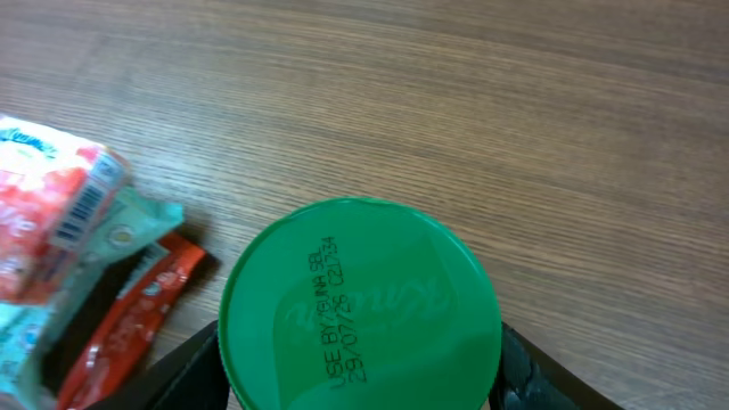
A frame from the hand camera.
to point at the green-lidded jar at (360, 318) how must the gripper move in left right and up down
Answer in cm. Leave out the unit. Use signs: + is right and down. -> [+0.0, -1.4]
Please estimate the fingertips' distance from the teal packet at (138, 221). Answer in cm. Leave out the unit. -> 15.0
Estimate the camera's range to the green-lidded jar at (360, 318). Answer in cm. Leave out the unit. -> 8.2
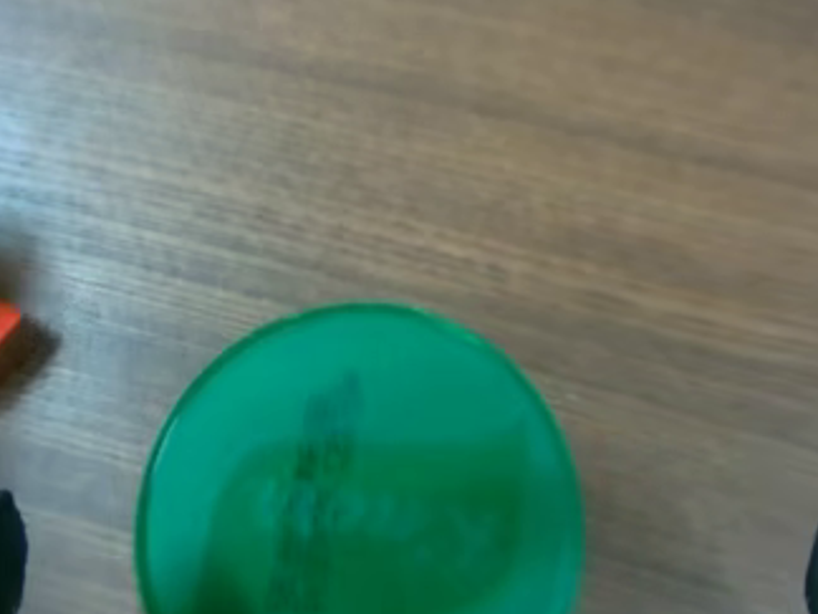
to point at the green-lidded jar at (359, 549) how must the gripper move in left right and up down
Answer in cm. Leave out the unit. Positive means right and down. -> [-0.8, +1.9]
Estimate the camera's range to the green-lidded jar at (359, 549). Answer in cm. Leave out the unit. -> 11.9
